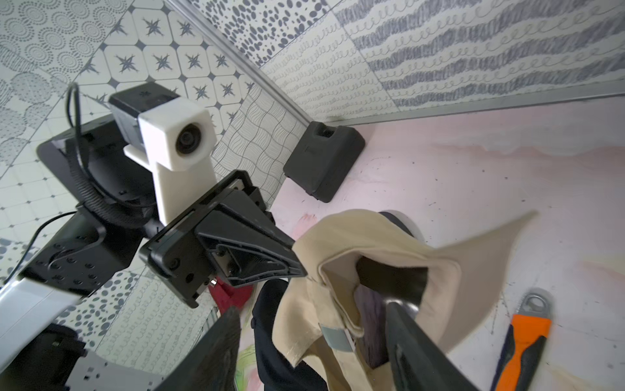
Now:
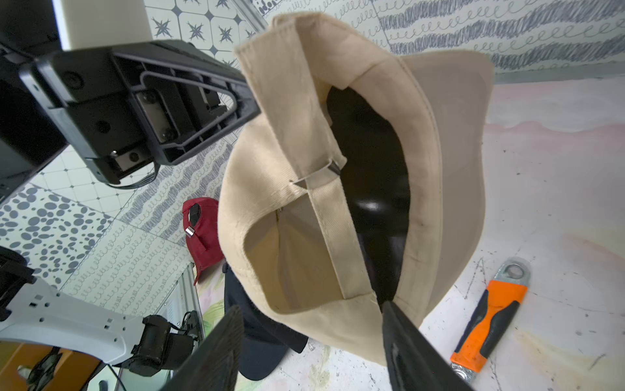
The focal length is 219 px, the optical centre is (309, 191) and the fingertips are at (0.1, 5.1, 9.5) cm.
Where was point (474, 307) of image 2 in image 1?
[501, 343]
